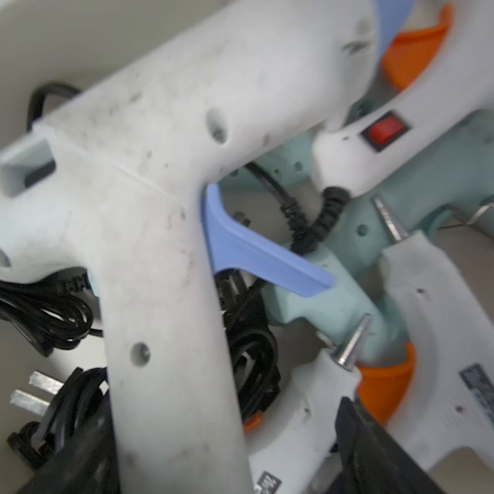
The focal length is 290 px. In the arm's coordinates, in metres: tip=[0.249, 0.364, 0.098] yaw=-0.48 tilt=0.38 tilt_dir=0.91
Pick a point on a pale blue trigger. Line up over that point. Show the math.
Pale blue trigger: pixel (242, 249)
Going straight down, the gripper lands at: (234, 418)
Offset right in the picture ≈ 0.002 m
Offset up in the picture ≈ 0.052 m
Picture right, in the arm's axes = (cos(yaw), sin(yaw)) = (cos(-0.48), sin(-0.48)) = (0.887, -0.462)
Picture up, in the arm's axes = (-sin(yaw), cos(yaw)) = (0.462, 0.887)
Move = offset right × picture right + offset up × picture up = 0.002 × (0.887, -0.462) + 0.052 × (0.462, 0.887) = (0.026, 0.045) m
Target = tip + move = (0.249, 0.364) + (0.026, 0.045) = (0.275, 0.409) m
Distance to move = √(0.026² + 0.045²) = 0.052 m
Already lined up (within 0.02 m)? 0.052 ≥ 0.02, so no
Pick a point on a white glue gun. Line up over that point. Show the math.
White glue gun: pixel (458, 410)
Going straight down, the gripper lands at: (234, 418)
Offset right in the picture ≈ 0.095 m
Offset up in the picture ≈ -0.012 m (as if seen from straight overhead; perspective puts the point's pixel above the landing spot)
Picture right, in the arm's axes = (cos(yaw), sin(yaw)) = (cos(-0.48), sin(-0.48)) = (0.887, -0.462)
Picture up, in the arm's axes = (-sin(yaw), cos(yaw)) = (0.462, 0.887)
Move = offset right × picture right + offset up × picture up = 0.095 × (0.887, -0.462) + (-0.012) × (0.462, 0.887) = (0.079, -0.055) m
Target = tip + move = (0.249, 0.364) + (0.079, -0.055) = (0.328, 0.309) m
Distance to move = √(0.079² + (-0.055)²) = 0.096 m
Already lined up (within 0.02 m)? 0.096 ≥ 0.02, so no
